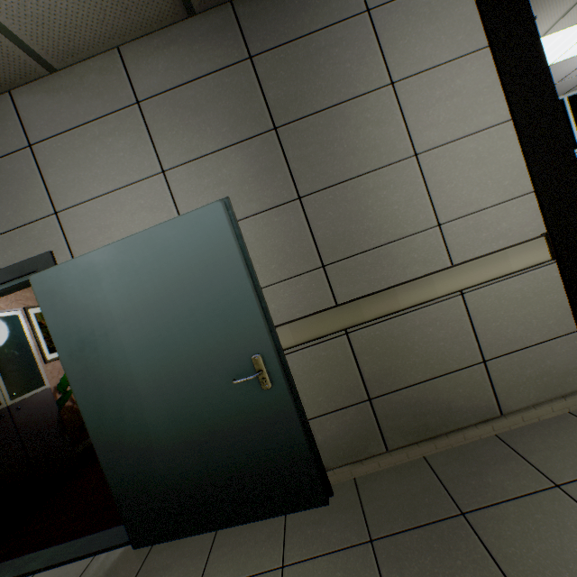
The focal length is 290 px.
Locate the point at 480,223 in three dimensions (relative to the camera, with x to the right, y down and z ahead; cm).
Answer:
(128, -43, 191)

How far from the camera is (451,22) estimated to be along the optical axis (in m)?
1.85

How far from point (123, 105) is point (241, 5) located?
40.0 inches

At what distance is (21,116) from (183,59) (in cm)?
119

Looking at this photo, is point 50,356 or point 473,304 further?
point 50,356

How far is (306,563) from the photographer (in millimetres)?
1541

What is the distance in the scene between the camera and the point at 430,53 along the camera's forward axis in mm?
1868

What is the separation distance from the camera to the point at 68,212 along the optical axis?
79.1 inches

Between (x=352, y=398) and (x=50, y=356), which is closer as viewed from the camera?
(x=352, y=398)

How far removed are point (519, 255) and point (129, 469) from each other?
2968 mm

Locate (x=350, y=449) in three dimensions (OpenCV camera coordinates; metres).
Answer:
(0.43, 1.13, 2.03)

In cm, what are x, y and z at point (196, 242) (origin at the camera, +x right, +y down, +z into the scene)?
(-57, -29, 179)

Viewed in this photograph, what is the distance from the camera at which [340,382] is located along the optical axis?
6.57 ft

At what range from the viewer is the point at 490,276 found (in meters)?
1.88

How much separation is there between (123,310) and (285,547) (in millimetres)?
1732

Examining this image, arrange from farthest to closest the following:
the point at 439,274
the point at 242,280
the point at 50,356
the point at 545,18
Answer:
the point at 50,356 → the point at 545,18 → the point at 439,274 → the point at 242,280

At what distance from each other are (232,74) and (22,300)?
180 inches

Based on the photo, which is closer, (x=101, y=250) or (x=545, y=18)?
(x=101, y=250)

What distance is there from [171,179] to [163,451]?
6.01 ft

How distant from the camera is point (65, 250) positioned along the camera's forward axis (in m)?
2.03

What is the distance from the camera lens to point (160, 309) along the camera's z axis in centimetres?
185

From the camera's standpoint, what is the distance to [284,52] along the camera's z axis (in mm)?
1901

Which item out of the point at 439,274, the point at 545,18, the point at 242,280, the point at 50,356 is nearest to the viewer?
the point at 242,280
